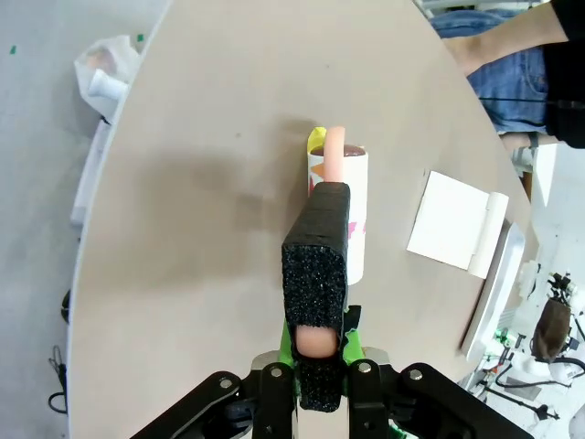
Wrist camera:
Tell me if the spot at pixel (322, 66) is beyond 23 inches from the camera.
Answer: nope
Of the spot at pixel (284, 85) and the spot at pixel (508, 185), is the latter farther from the camera?
Answer: yep
How far into the scene is the spot at pixel (56, 73), counting from the camera (inches)?
Answer: 28.3 inches
